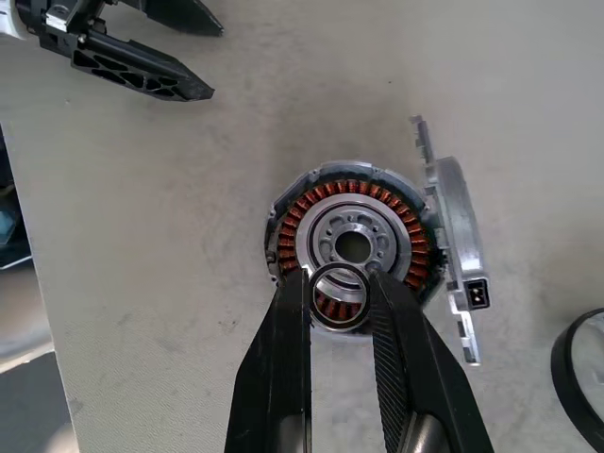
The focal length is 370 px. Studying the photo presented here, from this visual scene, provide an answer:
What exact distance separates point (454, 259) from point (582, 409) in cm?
10.8

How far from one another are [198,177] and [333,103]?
106 mm

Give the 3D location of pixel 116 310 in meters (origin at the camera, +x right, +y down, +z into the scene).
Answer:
(-0.100, 0.047, 0.205)

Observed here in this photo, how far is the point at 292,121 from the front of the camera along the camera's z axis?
0.25 m

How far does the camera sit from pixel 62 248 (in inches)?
8.44

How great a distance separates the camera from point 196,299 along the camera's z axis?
211mm

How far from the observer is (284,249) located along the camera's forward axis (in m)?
0.19

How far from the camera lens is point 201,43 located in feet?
0.88

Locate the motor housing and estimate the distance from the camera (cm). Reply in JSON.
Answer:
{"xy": [354, 192], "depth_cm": 18.7}

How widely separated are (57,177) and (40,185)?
0.034ft

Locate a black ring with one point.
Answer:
[581, 377]

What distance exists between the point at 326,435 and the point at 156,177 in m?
0.18

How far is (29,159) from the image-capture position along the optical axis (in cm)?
23.4

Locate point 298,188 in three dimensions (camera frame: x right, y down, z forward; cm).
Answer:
(0.1, -2.0, 19.8)

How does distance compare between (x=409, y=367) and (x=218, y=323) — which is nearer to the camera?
(x=409, y=367)

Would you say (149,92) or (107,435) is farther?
(149,92)

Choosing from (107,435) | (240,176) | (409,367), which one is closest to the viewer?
(409,367)

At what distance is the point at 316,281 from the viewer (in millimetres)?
104

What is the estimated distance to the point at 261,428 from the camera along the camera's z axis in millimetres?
58

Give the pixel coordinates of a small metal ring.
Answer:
(342, 324)
